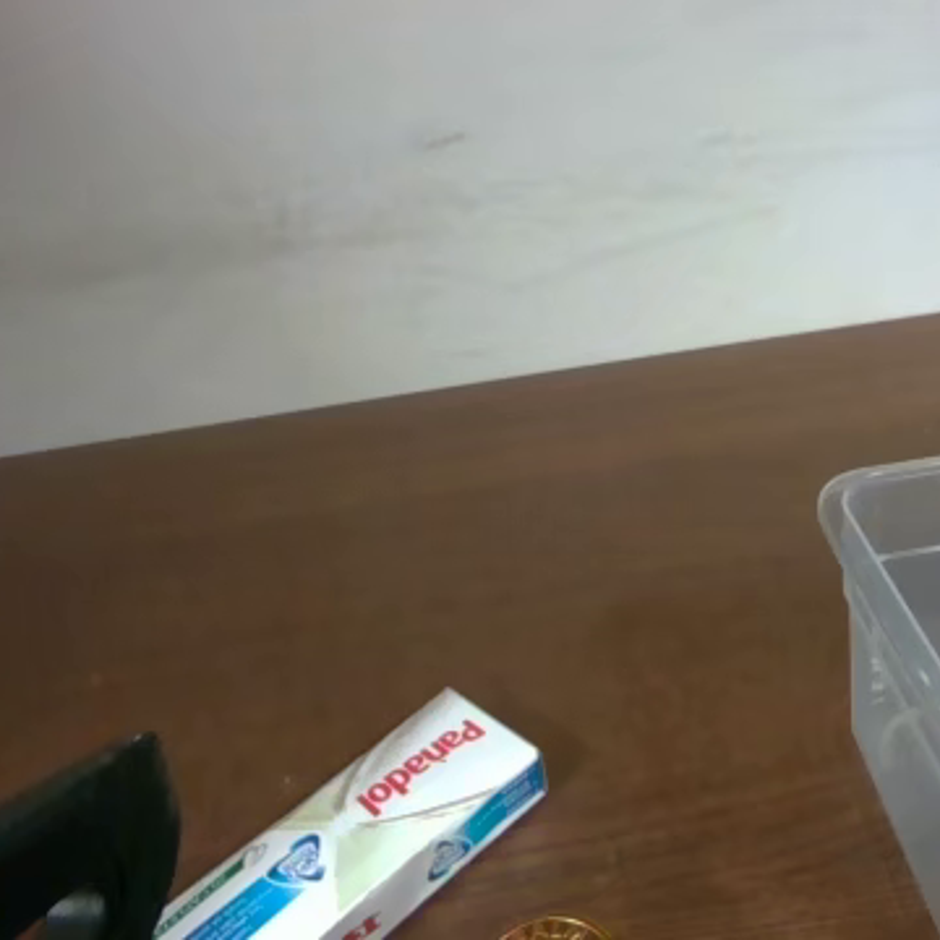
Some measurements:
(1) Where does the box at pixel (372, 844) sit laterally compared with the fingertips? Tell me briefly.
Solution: Something like 67 mm to the left.
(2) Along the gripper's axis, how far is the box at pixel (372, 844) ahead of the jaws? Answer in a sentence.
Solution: I'd say 109 mm.
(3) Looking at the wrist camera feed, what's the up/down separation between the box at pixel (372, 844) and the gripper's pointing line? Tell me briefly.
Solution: 141 mm down relative to the gripper axis.
